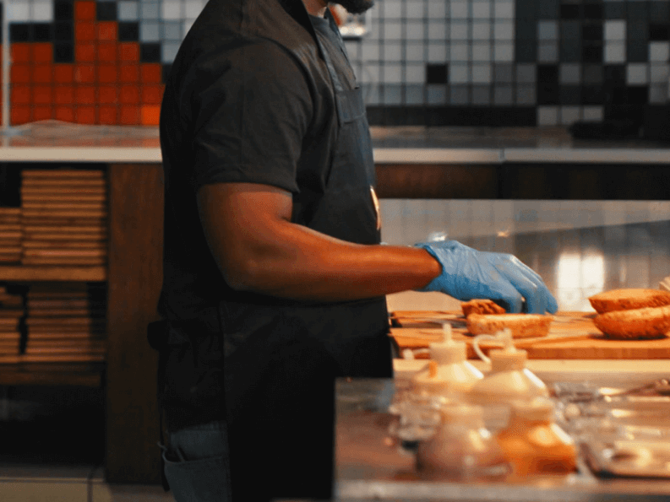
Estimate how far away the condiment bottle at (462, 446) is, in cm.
210.0
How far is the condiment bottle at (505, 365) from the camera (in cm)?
223.8
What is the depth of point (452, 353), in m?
2.283
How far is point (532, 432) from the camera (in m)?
2.121
